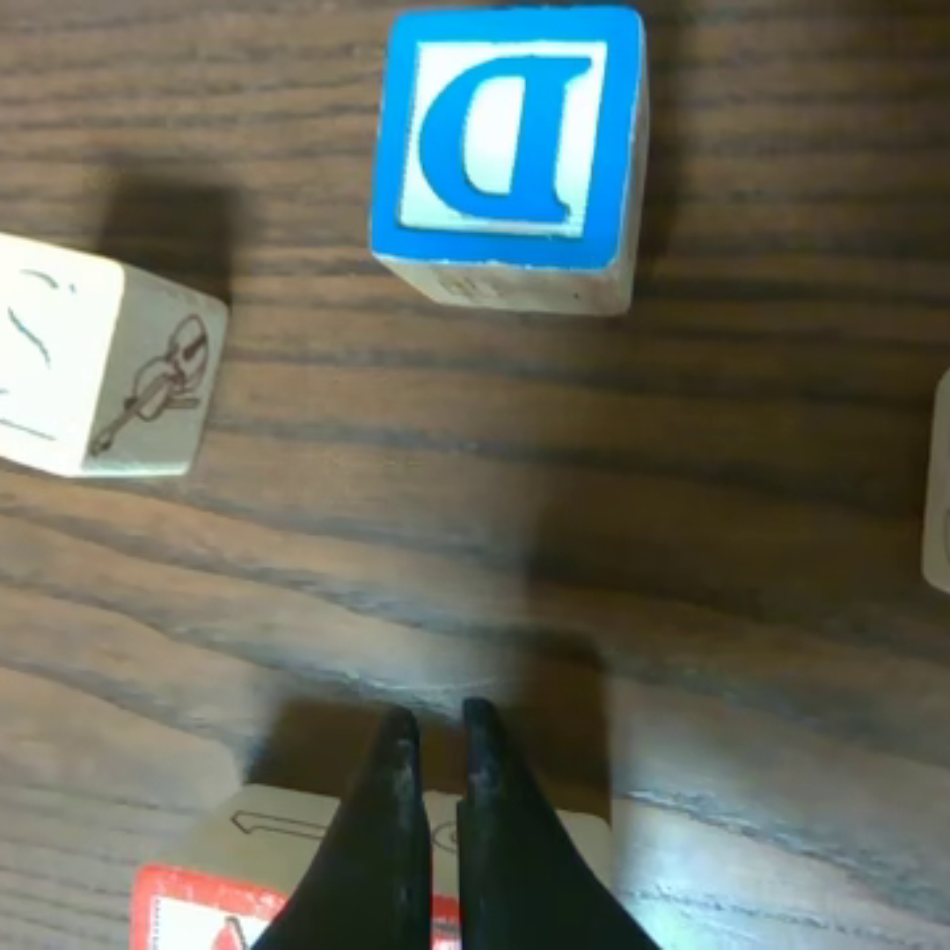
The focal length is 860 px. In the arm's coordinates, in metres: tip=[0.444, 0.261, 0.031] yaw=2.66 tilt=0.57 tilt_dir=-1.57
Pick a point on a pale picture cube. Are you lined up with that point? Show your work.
Pale picture cube: at (69, 365)
Where the gripper would land: (484, 717)
Error right in the picture ≈ -0.050 m
Error up in the picture ≈ 0.051 m
Picture right, in the arm's axes = (cos(yaw), sin(yaw)) = (cos(2.66), sin(2.66)) = (-0.886, 0.463)
Picture up, in the arm's axes = (-sin(yaw), cos(yaw)) = (-0.463, -0.886)
Move = error right * picture right + error up * picture up = -0.050 * (-0.886, 0.463) + 0.051 * (-0.463, -0.886) = (0.021, -0.068) m
Target = tip + move = (0.444, 0.261) + (0.021, -0.068) = (0.465, 0.193) m
Distance to move = sqrt(0.021^2 + (-0.068)^2) = 0.071 m
Lined up (within 0.02 m)? 0.071 >= 0.02, so no
